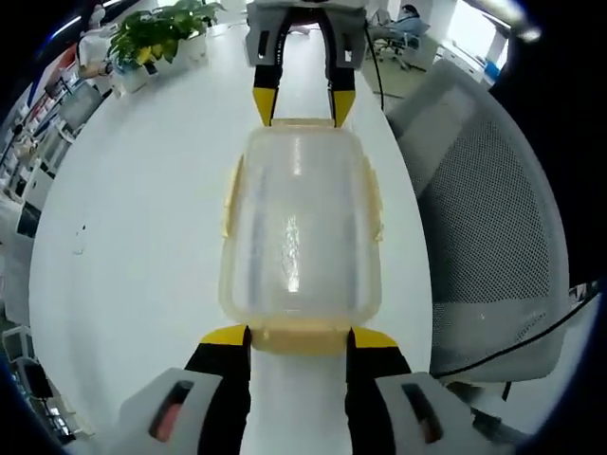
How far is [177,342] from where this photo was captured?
179mm

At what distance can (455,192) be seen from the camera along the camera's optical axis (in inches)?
8.55

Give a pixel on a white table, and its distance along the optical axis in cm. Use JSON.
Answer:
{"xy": [141, 237], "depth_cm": 22.4}

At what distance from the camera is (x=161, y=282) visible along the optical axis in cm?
20.3

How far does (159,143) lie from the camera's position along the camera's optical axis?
0.289 meters

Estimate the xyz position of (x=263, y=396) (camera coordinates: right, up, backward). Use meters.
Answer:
(-0.042, -0.176, -0.161)

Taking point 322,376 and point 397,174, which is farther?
point 397,174

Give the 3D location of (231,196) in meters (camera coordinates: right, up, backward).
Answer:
(-0.049, 0.026, -0.133)

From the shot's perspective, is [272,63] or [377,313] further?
[377,313]

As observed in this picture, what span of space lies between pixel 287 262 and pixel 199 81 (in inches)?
22.29

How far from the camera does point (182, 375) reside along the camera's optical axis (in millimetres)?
51

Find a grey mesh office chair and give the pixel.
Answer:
[485,247]

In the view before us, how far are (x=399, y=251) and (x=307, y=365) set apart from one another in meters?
0.163

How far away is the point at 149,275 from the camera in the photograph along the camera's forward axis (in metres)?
0.206

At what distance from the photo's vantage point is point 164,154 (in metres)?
0.276

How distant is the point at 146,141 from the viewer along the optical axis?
296 millimetres

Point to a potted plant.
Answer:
(161, 37)

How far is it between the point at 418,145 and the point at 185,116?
0.451 m

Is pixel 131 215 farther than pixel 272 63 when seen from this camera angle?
Yes

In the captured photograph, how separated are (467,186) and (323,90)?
12.44 inches
